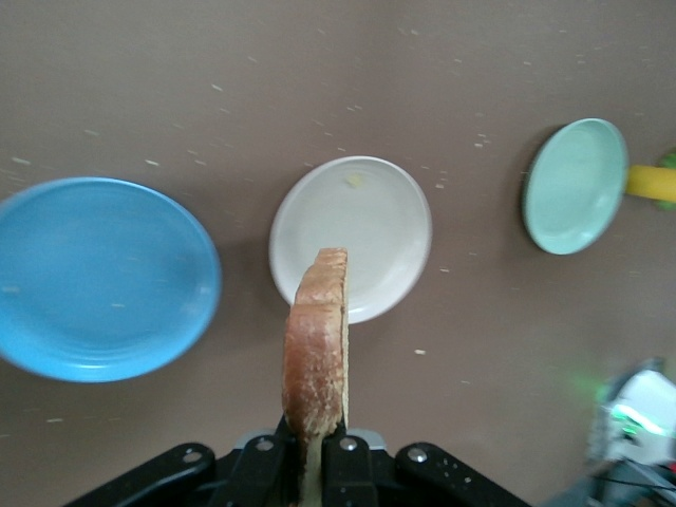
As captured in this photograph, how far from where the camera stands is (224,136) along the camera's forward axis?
39.8 cm

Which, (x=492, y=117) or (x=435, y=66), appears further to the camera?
(x=492, y=117)

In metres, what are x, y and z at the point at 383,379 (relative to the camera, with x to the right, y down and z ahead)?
(0.060, 0.173, 0.581)

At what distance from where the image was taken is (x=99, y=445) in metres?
0.44

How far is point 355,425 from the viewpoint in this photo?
0.58 meters

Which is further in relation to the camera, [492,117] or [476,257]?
[476,257]

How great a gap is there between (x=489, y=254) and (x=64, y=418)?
555 millimetres

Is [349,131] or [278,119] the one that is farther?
[349,131]

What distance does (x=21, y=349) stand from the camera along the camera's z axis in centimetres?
36.2

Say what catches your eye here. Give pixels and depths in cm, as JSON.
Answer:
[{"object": "bare beige plate", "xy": [351, 226], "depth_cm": 48.1}, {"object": "slice", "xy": [317, 338], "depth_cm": 12.3}, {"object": "blue plate", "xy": [101, 278], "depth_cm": 38.5}]

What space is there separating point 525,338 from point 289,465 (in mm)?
652

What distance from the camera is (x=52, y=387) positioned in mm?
402

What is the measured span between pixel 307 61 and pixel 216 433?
0.44 metres

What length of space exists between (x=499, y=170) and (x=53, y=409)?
0.59 metres

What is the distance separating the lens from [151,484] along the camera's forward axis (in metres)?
0.10

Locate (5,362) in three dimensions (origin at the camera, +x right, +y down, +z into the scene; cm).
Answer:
(-31.4, 9.8, 37.9)

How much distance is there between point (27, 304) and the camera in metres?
0.36

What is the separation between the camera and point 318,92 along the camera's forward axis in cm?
42.3
